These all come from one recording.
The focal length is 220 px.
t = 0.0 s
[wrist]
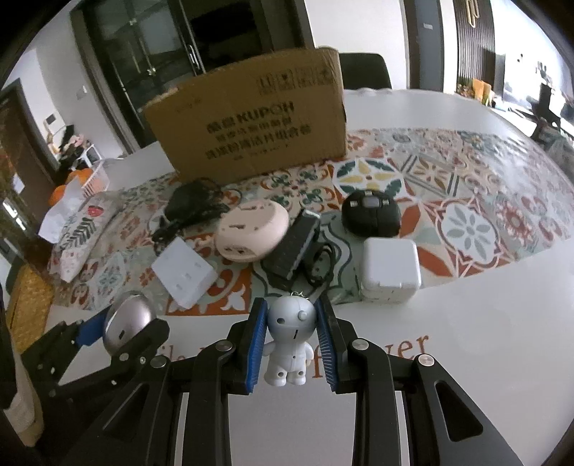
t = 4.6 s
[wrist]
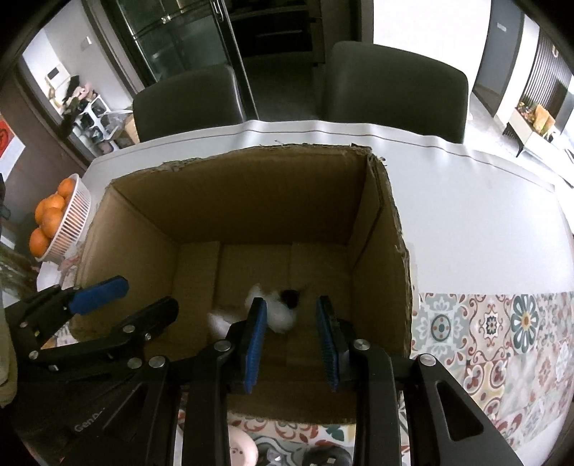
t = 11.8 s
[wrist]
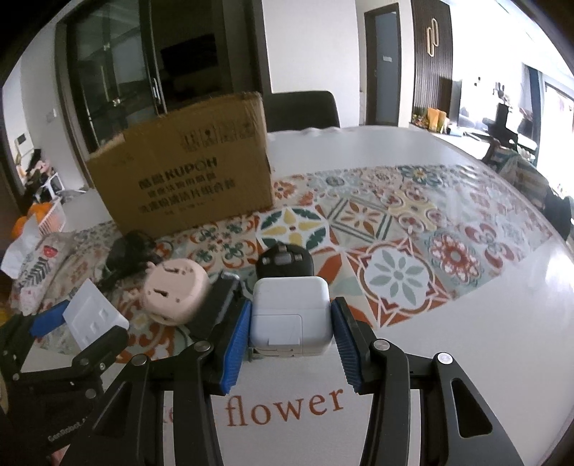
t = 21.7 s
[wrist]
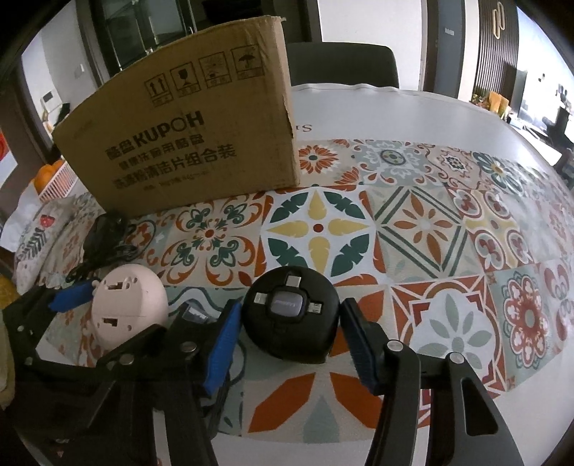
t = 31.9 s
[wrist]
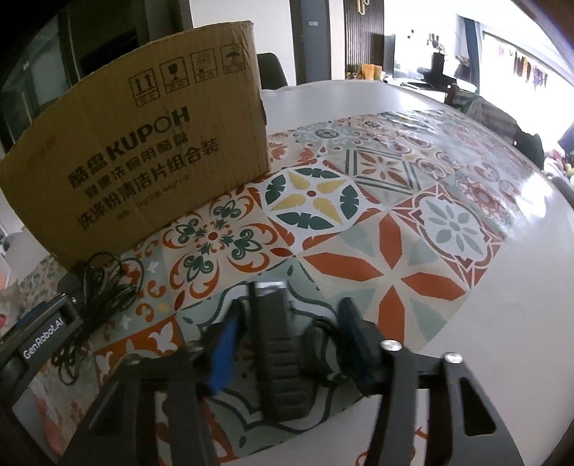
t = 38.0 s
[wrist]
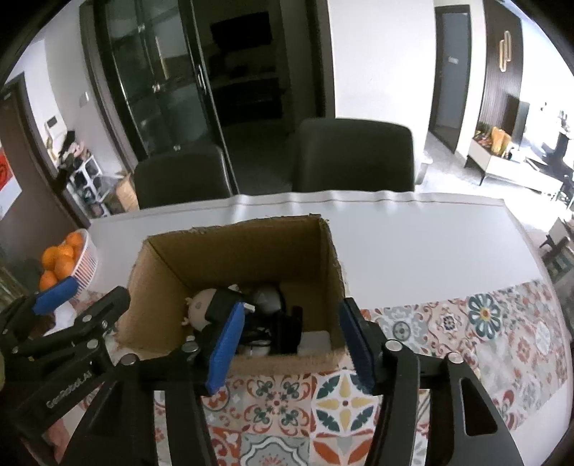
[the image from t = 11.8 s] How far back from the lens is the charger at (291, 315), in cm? 10.8 centimetres
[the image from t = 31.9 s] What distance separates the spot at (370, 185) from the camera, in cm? 19.5 centimetres
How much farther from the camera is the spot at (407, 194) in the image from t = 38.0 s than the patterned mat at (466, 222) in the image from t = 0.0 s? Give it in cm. 29.9 centimetres
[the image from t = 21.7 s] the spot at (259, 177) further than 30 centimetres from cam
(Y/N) N
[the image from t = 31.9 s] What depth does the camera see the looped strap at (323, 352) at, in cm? 11.0 centimetres
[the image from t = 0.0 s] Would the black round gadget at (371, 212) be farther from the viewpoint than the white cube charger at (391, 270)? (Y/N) Y
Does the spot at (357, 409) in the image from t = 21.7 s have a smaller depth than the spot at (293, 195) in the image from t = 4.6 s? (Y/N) Y
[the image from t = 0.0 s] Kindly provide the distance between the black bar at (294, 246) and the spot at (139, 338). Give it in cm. 13.3 centimetres
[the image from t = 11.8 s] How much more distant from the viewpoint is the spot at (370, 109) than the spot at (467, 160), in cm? 260.7 centimetres
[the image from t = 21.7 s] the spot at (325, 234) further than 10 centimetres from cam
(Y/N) Y
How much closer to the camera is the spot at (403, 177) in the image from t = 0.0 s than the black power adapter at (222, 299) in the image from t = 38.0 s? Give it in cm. 3.8 centimetres
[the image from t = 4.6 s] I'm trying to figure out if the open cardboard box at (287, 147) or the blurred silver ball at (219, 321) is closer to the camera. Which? the open cardboard box
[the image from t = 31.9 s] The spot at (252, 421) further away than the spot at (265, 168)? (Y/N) N
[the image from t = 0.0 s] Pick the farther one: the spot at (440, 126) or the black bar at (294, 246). the spot at (440, 126)
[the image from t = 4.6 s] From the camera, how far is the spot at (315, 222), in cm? 20.4 centimetres
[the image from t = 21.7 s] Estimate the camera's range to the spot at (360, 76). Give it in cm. 48.8 centimetres
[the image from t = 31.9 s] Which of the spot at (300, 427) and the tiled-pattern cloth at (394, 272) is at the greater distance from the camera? the tiled-pattern cloth at (394, 272)
